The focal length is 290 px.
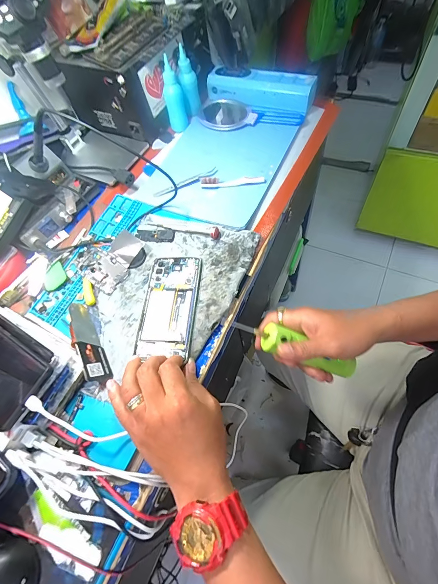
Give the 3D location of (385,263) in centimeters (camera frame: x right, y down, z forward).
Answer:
(75.1, -12.7, 129.7)

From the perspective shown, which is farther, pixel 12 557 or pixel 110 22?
pixel 110 22

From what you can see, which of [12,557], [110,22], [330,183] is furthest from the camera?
[330,183]

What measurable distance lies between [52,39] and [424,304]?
71.5cm

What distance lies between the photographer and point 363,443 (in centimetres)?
48.6

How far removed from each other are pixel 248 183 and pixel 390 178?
824 millimetres

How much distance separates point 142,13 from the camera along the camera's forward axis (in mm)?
482

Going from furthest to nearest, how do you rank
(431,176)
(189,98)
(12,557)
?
(431,176)
(189,98)
(12,557)

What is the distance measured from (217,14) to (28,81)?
1.640 ft

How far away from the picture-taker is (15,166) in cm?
50.0

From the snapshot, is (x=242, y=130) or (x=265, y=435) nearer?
(x=242, y=130)

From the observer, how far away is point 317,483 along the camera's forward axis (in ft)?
1.648

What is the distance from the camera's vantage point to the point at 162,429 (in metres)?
0.288

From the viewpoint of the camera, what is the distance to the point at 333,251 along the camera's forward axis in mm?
1340

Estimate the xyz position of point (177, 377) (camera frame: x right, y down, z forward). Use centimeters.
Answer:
(-4.4, 8.9, 30.3)

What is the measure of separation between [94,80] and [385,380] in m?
0.740

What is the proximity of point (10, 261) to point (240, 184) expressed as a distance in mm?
390

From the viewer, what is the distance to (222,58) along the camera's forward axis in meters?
0.775

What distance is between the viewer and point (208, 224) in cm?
44.8

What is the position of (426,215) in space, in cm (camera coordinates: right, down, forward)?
(80.5, -29.6, 111.9)

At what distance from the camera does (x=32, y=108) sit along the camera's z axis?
572 millimetres

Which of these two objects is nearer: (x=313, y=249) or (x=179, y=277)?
(x=179, y=277)

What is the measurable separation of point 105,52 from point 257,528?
787 millimetres
